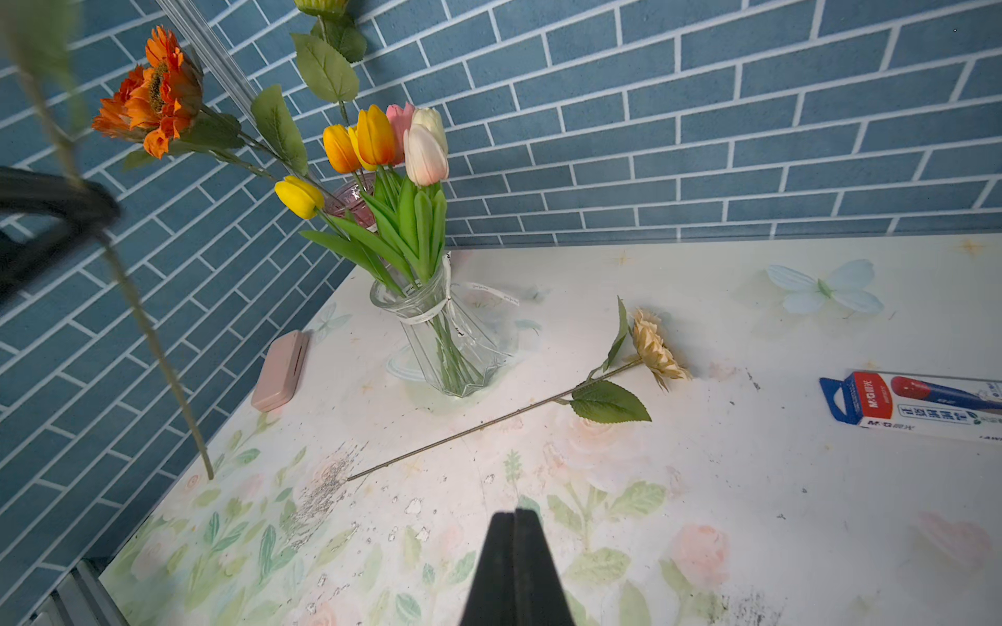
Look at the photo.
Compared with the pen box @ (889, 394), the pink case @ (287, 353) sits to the left in the photo.
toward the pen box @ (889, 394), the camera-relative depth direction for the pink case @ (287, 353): closer
